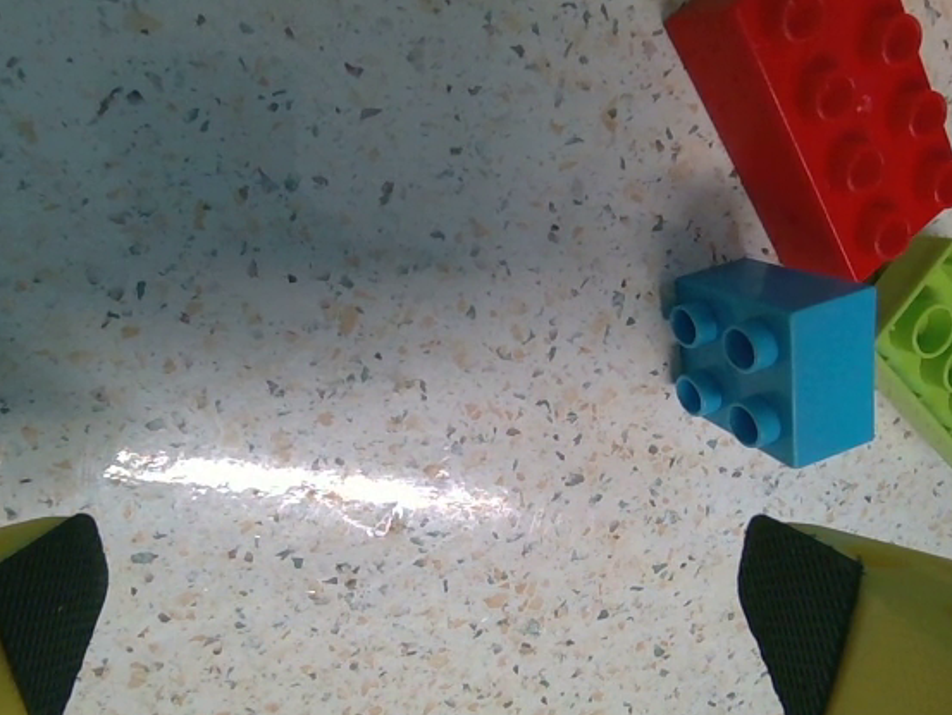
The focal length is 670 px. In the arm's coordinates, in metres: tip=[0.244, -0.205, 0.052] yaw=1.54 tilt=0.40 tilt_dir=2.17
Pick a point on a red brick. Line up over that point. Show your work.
Red brick: pixel (827, 87)
Spot straight below the gripper: (354, 435)
Gap right in the image ≈ 0.084 m
Gap up in the image ≈ 0.066 m
Image right, in the arm's axes = (cos(yaw), sin(yaw)) = (cos(1.54), sin(1.54)) = (0.031, 1.000)
Image up, in the arm's axes = (-sin(yaw), cos(yaw)) = (-1.000, 0.031)
Move = gap right × image right + gap up × image up = 0.084 × (0.031, 1.000) + 0.066 × (-1.000, 0.031) = (-0.063, 0.086) m
Target = tip + move = (0.244, -0.205) + (-0.063, 0.086) = (0.181, -0.119) m
Length of the move = √((-0.063)² + 0.086²) = 0.107 m
Lined up before moving (within 0.02 m)? 0.107 ≥ 0.02, so no
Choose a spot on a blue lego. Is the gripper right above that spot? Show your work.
Blue lego: pixel (775, 354)
Spot straight below the gripper: (354, 435)
Gap right in the image ≈ 0.071 m
Gap up in the image ≈ 0.018 m
Image right, in the arm's axes = (cos(yaw), sin(yaw)) = (cos(1.54), sin(1.54)) = (0.031, 1.000)
Image up, in the arm's axes = (-sin(yaw), cos(yaw)) = (-1.000, 0.031)
Move = gap right × image right + gap up × image up = 0.071 × (0.031, 1.000) + 0.018 × (-1.000, 0.031) = (-0.016, 0.072) m
Target = tip + move = (0.244, -0.205) + (-0.016, 0.072) = (0.228, -0.133) m
Length of the move = √((-0.016)² + 0.072²) = 0.074 m
Lined up (within 0.02 m)? 0.074 ≥ 0.02, so no
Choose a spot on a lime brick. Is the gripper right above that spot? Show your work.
Lime brick: pixel (930, 336)
Spot straight below the gripper: (354, 435)
Gap right in the image ≈ 0.137 m
Gap up in the image ≈ 0.010 m
Image right, in the arm's axes = (cos(yaw), sin(yaw)) = (cos(1.54), sin(1.54)) = (0.031, 1.000)
Image up, in the arm's axes = (-sin(yaw), cos(yaw)) = (-1.000, 0.031)
Move = gap right × image right + gap up × image up = 0.137 × (0.031, 1.000) + 0.010 × (-1.000, 0.031) = (-0.006, 0.137) m
Target = tip + move = (0.244, -0.205) + (-0.006, 0.137) = (0.238, -0.068) m
Length of the move = √((-0.006)² + 0.137²) = 0.137 m
Lined up (within 0.02 m)? 0.137 ≥ 0.02, so no
